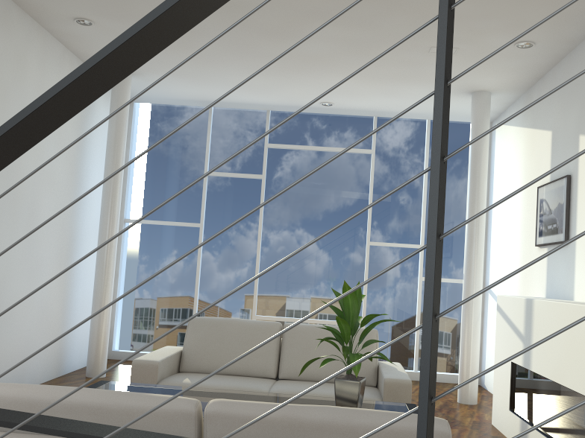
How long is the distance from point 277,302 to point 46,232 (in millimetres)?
2248

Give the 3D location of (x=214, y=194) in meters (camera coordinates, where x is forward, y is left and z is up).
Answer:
(6.22, 0.73, 0.23)

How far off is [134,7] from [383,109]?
262cm

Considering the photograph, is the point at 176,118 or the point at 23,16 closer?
the point at 23,16

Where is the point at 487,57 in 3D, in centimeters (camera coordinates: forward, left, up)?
(56, -17, 14)

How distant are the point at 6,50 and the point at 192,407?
10.0 ft

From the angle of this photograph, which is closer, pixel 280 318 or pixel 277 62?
pixel 277 62

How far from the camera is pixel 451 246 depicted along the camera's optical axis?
19.9ft

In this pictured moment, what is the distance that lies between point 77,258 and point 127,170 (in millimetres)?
1249

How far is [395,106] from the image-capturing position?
18.9 feet

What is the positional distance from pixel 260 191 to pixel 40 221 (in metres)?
2.20

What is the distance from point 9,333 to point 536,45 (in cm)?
375

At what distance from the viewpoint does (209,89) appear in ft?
18.5

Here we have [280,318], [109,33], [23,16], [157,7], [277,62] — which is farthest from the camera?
[280,318]

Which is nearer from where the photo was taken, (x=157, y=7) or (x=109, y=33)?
(x=157, y=7)

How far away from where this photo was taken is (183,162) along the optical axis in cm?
626

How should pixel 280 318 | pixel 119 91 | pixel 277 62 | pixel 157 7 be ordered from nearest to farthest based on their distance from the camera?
pixel 157 7 → pixel 277 62 → pixel 119 91 → pixel 280 318

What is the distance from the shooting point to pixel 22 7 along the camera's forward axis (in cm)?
408

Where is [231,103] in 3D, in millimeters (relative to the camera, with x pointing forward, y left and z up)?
(6083, 557, 1057)

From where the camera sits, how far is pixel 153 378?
3788 millimetres

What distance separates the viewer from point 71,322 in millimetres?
5208

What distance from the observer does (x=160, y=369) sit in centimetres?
386

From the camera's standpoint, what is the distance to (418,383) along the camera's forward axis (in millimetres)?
5794
